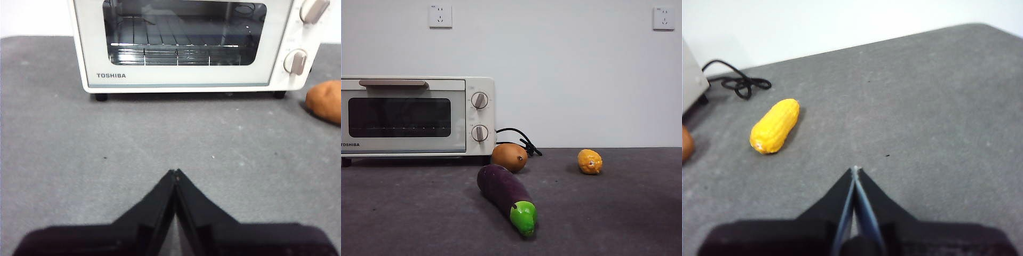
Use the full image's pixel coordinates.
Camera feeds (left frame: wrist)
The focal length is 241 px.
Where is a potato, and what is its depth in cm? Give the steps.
Pixel: (326, 101)
Endpoints: (321, 83), (321, 120)
Size in the image = 120 − 83 = 37 px
Real size ≈ 6.1 cm
Depth = focal length × real size / size in the image = 241 × 6.1 / 37 = 39.7 cm
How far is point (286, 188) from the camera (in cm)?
27.1
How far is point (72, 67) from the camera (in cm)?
51.0
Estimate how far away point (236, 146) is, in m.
0.325
